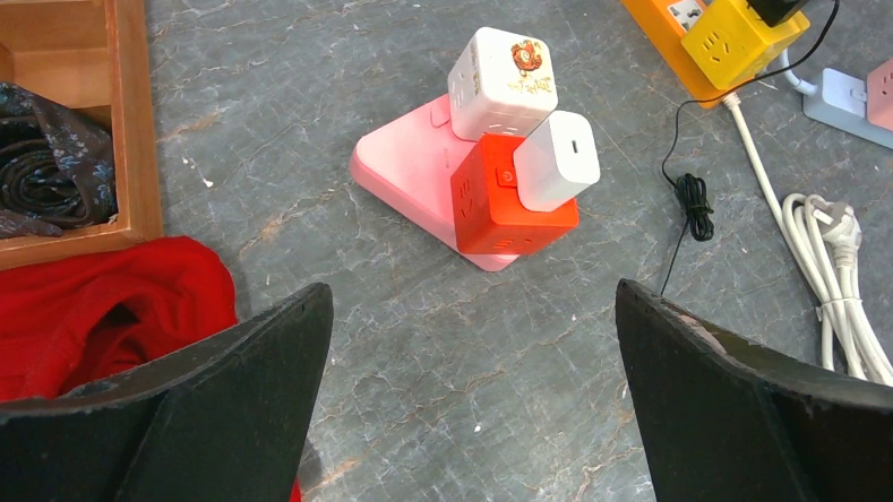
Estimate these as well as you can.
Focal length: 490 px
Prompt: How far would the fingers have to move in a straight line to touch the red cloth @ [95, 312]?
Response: Approx. 0.212 m.

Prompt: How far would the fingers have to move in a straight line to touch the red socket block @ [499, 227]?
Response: Approx. 0.134 m.

